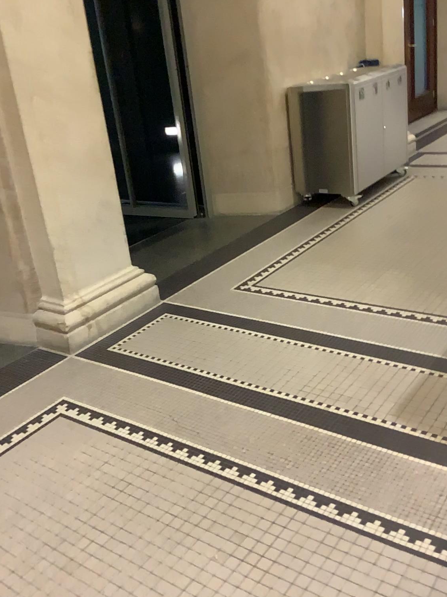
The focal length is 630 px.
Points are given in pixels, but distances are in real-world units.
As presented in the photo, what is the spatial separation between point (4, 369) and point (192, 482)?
1.48 m

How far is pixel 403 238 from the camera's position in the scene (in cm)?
431

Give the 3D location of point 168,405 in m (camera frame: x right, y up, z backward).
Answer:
(-0.24, -0.47, -2.80)

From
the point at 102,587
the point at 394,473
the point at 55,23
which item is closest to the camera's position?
the point at 102,587

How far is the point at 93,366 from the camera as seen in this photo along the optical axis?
3210 millimetres

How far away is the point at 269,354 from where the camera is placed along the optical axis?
3.08 m

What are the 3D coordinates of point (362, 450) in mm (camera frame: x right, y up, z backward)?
(505, -551, -2338)

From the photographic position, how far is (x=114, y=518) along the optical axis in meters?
2.18

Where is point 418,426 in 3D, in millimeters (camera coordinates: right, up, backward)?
(739, -482, -2424)

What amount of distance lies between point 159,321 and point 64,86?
136 centimetres

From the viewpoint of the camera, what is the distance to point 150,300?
3.80 meters

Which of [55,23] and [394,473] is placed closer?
[394,473]

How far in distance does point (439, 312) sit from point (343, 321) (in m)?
0.48

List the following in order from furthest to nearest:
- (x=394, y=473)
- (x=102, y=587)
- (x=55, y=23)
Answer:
1. (x=55, y=23)
2. (x=394, y=473)
3. (x=102, y=587)

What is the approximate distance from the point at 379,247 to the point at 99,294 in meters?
1.88

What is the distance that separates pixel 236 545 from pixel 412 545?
0.53 meters

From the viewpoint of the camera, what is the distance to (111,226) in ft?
12.0

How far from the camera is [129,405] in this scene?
2.84 meters

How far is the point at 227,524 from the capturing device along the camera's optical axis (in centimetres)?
209

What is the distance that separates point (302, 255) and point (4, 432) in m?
2.28

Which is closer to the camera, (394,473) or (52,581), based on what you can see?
(52,581)

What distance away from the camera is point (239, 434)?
2.53 metres
